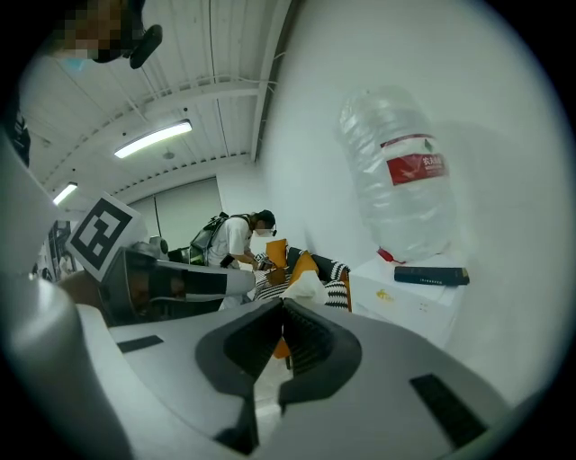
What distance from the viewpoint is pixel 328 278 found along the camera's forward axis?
989mm

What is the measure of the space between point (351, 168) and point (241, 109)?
2.229 metres

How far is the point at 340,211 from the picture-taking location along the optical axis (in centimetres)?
87.1

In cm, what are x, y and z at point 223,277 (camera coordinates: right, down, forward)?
(-6.1, 4.4, 12.2)

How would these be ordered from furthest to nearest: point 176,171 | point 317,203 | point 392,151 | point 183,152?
point 176,171 → point 183,152 → point 317,203 → point 392,151

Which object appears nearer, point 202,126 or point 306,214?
point 306,214

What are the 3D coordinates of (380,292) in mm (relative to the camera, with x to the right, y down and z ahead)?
(239, 154, 289)

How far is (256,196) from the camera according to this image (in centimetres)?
291.5

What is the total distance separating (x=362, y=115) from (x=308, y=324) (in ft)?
1.391

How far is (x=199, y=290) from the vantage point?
0.106 meters

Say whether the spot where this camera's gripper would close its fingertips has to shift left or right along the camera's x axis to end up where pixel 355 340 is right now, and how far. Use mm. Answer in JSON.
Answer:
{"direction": "right", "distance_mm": 40}

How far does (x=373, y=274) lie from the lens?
0.326 meters

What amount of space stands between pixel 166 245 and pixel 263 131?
2.689 meters

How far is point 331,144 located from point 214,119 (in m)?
2.022

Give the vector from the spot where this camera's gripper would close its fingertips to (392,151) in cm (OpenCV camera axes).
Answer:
(23.3, -22.4, 11.3)

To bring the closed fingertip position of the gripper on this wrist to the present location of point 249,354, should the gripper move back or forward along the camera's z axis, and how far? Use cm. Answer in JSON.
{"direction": "back", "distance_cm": 4.3}

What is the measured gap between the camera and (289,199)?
171.9 cm

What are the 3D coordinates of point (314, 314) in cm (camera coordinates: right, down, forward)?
(1.9, 5.4, 8.1)

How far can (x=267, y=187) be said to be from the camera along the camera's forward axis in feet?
8.526

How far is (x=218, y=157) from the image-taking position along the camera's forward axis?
8.920ft

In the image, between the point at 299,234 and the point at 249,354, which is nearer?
the point at 249,354

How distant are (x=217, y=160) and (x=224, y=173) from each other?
0.403m

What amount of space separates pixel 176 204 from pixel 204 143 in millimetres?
1591

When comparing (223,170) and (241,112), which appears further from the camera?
(223,170)

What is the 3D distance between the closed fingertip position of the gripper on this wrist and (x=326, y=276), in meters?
1.030

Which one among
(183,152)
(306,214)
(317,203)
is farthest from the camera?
(183,152)

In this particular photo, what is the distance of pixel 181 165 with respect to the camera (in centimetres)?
246.4
